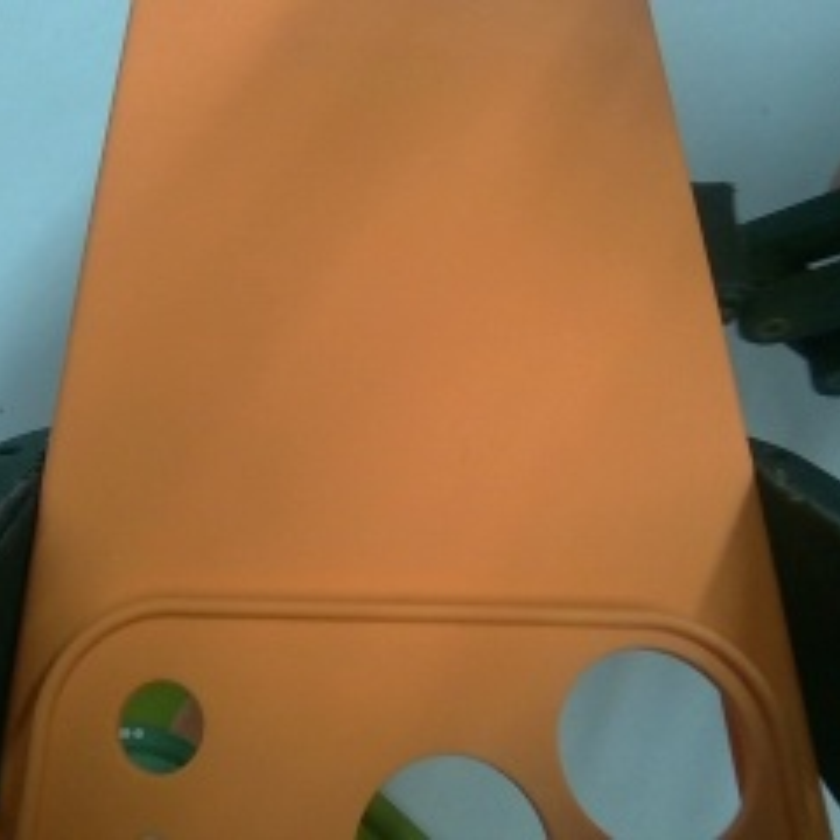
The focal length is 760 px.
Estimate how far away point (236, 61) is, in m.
0.09
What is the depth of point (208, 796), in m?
0.06
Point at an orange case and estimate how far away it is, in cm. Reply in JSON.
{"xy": [400, 491], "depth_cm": 7.1}
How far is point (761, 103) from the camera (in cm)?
22.3
